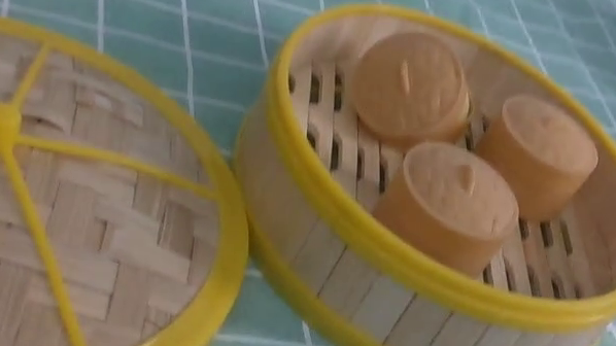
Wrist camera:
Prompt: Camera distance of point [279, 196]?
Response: 42.3 cm.

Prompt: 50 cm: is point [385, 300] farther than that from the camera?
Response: Nope.

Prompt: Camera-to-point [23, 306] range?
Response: 34.6 cm.

